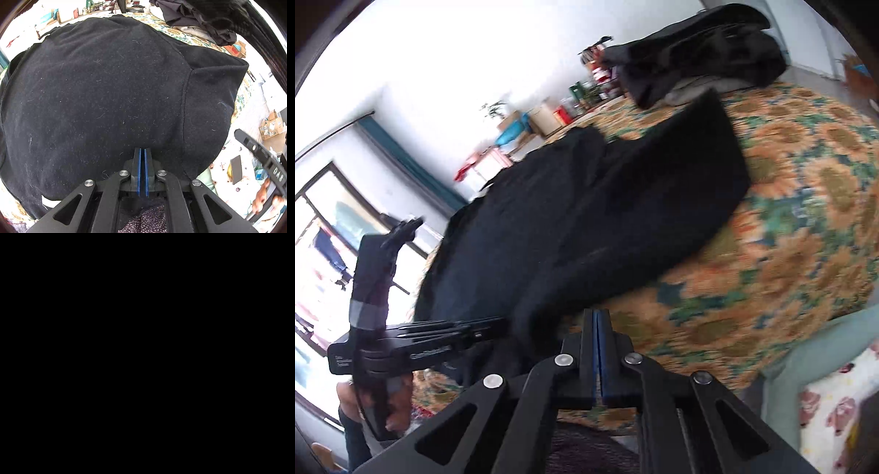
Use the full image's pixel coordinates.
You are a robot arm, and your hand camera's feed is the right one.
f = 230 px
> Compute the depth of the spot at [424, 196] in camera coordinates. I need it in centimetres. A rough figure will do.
242
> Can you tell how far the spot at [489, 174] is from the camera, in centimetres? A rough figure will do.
242
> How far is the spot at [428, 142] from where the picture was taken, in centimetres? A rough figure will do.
223
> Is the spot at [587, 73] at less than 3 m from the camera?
yes
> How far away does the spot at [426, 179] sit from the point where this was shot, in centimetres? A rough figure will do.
245
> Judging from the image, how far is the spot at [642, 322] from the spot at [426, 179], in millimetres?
3339
